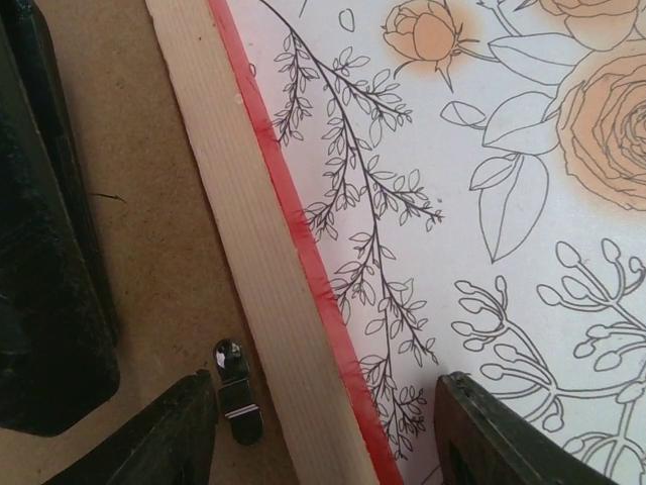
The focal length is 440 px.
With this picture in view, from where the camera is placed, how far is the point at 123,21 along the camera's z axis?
0.407 feet

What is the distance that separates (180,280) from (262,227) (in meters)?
0.03

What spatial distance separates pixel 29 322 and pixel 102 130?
7.1cm

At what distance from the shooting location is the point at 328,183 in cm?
11.1

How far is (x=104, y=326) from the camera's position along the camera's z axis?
0.07 metres

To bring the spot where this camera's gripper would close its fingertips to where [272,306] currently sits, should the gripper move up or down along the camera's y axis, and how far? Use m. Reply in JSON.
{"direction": "up", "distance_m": 0.019}

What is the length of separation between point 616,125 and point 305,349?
0.09 m

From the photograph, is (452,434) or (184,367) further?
(184,367)

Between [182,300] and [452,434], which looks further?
[182,300]

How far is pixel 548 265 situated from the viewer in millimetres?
97

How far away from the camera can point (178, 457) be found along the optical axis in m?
0.07

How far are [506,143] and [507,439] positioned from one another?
0.07 metres

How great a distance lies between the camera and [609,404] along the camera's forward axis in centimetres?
9.1

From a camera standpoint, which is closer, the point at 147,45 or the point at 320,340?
the point at 320,340

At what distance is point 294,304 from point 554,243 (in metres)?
0.06

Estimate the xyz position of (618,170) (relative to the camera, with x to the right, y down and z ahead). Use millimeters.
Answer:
(65, -16, 96)

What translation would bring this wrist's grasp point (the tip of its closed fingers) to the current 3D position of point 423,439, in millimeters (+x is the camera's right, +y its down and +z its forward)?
(22, 10, 4)

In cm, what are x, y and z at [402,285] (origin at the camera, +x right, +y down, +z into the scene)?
(1.9, 1.0, 10.4)

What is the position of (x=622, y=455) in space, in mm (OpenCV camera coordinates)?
(61, 43, 90)

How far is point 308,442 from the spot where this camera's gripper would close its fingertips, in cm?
1.2

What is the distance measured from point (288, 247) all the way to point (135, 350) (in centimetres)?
4.7

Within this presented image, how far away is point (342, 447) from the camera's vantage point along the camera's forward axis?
9.7 centimetres

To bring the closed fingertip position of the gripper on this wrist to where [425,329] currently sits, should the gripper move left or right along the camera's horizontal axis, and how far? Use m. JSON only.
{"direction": "right", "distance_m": 0.023}

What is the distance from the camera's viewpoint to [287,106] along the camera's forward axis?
11.6 cm

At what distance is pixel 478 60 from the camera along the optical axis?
10.6cm
